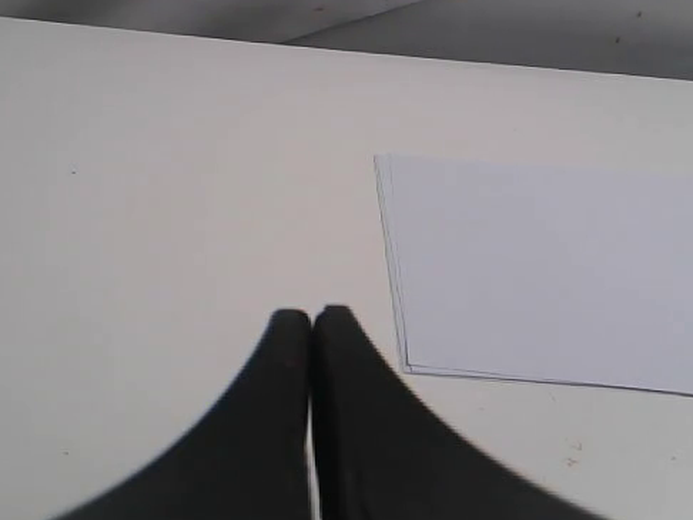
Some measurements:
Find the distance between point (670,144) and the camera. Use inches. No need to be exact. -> 23 in
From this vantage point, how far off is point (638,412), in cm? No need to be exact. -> 36 cm
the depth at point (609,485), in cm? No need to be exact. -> 33 cm
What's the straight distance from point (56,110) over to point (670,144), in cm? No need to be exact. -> 47 cm
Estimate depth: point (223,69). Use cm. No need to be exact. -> 58 cm
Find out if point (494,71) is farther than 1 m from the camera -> no
